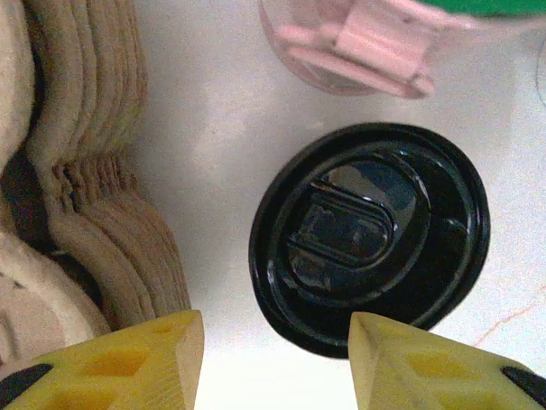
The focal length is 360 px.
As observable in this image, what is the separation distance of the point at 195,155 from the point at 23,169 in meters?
0.087

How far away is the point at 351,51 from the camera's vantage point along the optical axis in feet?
0.253

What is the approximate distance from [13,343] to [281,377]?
5.22 inches

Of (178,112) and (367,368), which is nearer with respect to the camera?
(367,368)

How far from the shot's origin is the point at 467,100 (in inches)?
6.84

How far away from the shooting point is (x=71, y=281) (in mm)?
94

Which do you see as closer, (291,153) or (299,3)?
(299,3)

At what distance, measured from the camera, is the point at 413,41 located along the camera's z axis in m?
0.071

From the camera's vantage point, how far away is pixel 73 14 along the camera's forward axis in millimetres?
91

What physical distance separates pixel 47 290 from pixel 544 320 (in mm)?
239

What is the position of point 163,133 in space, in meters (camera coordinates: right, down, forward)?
(-0.055, -0.036, 0.177)

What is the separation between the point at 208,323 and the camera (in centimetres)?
19.7

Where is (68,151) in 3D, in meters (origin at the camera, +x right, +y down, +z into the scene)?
(-0.060, -0.016, 0.102)

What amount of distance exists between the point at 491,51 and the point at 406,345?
0.530 ft

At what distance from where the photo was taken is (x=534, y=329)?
0.198 metres

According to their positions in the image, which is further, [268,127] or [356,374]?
[268,127]

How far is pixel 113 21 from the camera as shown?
10.6cm

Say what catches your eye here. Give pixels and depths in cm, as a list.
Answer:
- coffee (369,238): 15.2 cm
